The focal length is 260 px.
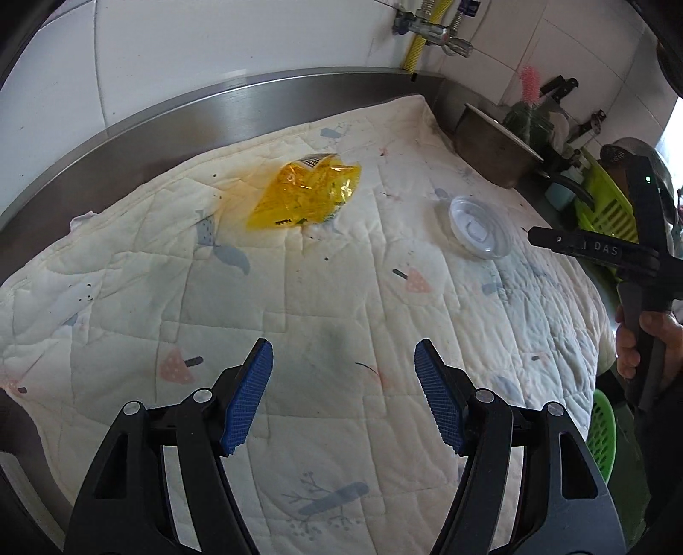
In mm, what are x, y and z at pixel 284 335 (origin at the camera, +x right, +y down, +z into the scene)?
(-42, 42, 180)

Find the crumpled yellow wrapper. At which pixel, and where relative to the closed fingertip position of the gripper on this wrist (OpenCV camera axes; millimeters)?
(305, 193), offset (-30, -101, 72)

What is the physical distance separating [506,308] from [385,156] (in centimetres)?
25.9

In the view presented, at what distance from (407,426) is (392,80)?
1.429ft

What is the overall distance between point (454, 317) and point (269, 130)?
24.5 cm

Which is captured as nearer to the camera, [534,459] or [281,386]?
[534,459]

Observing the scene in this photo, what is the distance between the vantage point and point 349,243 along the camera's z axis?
23.9 cm

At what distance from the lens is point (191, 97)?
13.8cm

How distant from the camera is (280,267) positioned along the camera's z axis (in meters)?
0.209

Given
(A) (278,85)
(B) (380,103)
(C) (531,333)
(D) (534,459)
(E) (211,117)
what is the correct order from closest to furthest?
(D) (534,459) < (E) (211,117) < (A) (278,85) < (C) (531,333) < (B) (380,103)

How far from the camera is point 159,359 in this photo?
14.4 cm

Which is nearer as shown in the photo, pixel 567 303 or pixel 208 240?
pixel 208 240

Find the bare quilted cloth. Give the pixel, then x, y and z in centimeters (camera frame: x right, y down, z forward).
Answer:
(299, 299), at (-3.4, 1.8, 19.8)

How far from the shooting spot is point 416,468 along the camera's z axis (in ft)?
0.472

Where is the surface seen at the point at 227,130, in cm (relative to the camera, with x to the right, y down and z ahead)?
(-9.6, -12.0, 17.8)

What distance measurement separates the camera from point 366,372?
17.9cm

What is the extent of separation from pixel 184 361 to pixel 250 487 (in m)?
0.095

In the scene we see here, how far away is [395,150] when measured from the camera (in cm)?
36.7

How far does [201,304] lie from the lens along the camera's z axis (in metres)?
0.175
